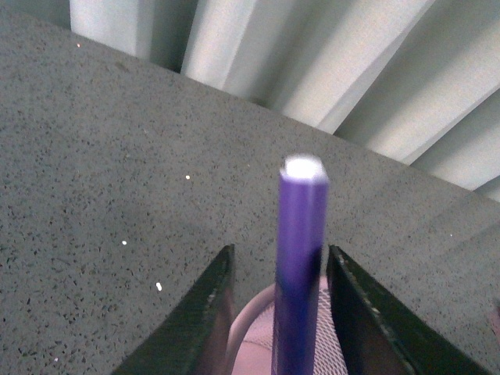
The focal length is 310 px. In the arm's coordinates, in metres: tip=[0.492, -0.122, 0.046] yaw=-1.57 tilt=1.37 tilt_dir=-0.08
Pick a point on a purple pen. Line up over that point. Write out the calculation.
Purple pen: at (305, 183)
Going straight down, the gripper lands at: (277, 257)
Offset right in the picture ≈ -0.005 m (measured parallel to the ground, though from here the point appears right of the landing spot)
Offset up in the picture ≈ 0.005 m
Picture right, in the arm's axes = (cos(yaw), sin(yaw)) = (cos(-1.57), sin(-1.57)) = (0.001, -1.000)
Picture up, in the arm's axes = (-sin(yaw), cos(yaw)) = (1.000, 0.001)
Move = offset right * picture right + offset up * picture up = -0.005 * (0.001, -1.000) + 0.005 * (1.000, 0.001) = (0.005, 0.005) m
Target = tip + move = (0.492, -0.122) + (0.005, 0.005) = (0.497, -0.117) m
Distance to move = sqrt(0.005^2 + 0.005^2) = 0.007 m
Lined up before the move (within 0.02 m)? 0.007 < 0.02, so yes
